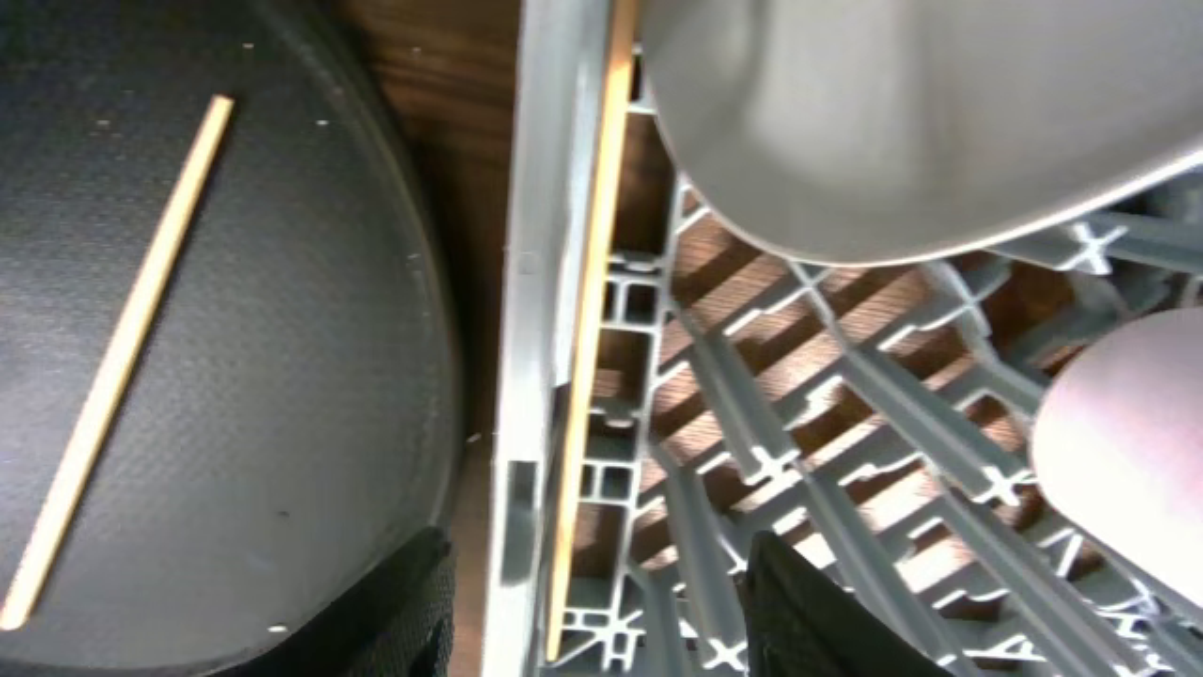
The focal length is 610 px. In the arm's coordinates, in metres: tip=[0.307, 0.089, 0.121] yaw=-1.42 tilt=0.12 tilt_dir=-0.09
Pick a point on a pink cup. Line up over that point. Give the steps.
Pink cup: at (1128, 433)
Where the gripper would land: (588, 336)
Error right in the picture ≈ 0.141 m
Error up in the picture ≈ -0.010 m
Picture right, in the arm's axes = (cos(yaw), sin(yaw)) = (cos(-1.42), sin(-1.42)) = (0.150, -0.989)
Picture up, in the arm's axes = (-sin(yaw), cos(yaw)) = (0.989, 0.150)
Move = error right * picture right + error up * picture up = 0.141 * (0.150, -0.989) + (-0.010) * (0.989, 0.150) = (0.011, -0.141) m
Goal = tip + move = (0.307, 0.089) + (0.011, -0.141) = (0.318, -0.052) m
Length of the move = sqrt(0.011^2 + (-0.141)^2) = 0.141 m
Already lined up (within 0.02 m)? 0.141 >= 0.02, so no
